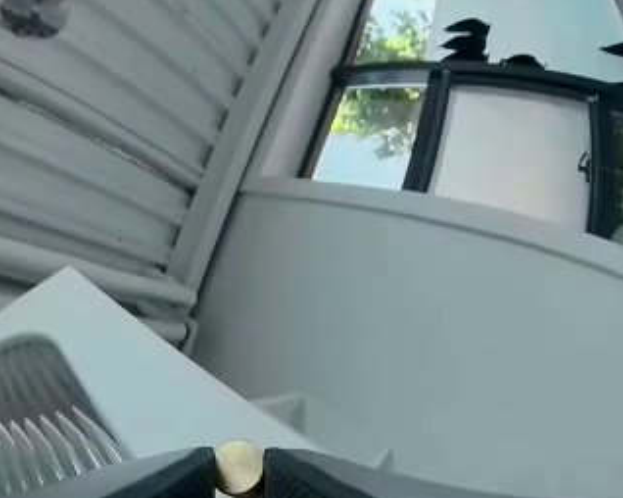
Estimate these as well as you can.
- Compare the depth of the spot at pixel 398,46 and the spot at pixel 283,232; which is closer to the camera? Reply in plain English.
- Looking at the spot at pixel 398,46 and the spot at pixel 283,232, the camera sits closer to the spot at pixel 283,232.
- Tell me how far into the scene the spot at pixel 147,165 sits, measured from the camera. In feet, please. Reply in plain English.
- The spot at pixel 147,165 sits 4.3 ft from the camera.
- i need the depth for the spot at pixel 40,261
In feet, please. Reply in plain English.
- Seen from the camera, the spot at pixel 40,261 lies at a depth of 2.1 ft.
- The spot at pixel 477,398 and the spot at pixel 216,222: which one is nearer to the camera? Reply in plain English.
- Between the spot at pixel 216,222 and the spot at pixel 477,398, the nearer to the camera turns out to be the spot at pixel 477,398.
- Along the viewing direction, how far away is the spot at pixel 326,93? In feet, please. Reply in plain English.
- Judging by eye, the spot at pixel 326,93 is 6.3 ft from the camera.
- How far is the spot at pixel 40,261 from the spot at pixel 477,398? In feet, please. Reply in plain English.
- Going straight from the spot at pixel 40,261 to the spot at pixel 477,398 covers 4.5 ft.
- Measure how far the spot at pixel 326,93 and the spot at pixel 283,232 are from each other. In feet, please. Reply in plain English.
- Measured point to point, the spot at pixel 326,93 and the spot at pixel 283,232 are 3.7 ft apart.
